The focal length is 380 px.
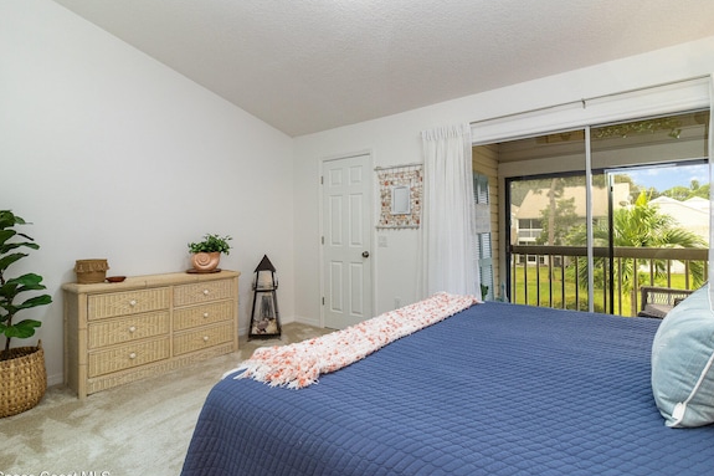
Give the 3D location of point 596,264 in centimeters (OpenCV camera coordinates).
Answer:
(213, 23, 345)

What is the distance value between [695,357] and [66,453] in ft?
8.71

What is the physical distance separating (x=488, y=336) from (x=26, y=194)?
10.9 feet

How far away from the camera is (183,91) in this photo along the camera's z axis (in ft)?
12.0

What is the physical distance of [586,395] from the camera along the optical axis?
1119mm

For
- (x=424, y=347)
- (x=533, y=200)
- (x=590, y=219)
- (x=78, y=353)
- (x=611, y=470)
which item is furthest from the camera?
(x=533, y=200)

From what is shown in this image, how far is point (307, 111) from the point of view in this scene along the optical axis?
4056 mm

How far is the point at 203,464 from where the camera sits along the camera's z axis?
1.15m

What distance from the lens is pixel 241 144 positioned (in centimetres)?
421

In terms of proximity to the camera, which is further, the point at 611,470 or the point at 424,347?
the point at 424,347

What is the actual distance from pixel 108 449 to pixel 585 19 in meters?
3.72

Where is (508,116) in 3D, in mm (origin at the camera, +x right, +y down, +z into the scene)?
(1285, -1038, 3257)

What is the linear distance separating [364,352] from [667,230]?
2985mm

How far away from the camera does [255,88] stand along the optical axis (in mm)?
3726

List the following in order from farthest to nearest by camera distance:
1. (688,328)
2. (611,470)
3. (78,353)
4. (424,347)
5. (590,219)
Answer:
1. (590,219)
2. (78,353)
3. (424,347)
4. (688,328)
5. (611,470)

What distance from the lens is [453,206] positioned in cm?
346

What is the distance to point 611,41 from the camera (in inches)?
102

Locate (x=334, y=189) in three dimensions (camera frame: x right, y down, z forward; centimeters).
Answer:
(-27, -57, 444)

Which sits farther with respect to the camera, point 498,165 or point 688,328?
point 498,165

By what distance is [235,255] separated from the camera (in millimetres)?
4142

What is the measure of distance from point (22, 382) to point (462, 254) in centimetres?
336

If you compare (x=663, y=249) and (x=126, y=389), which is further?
(x=663, y=249)

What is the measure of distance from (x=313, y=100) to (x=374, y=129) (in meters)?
0.72
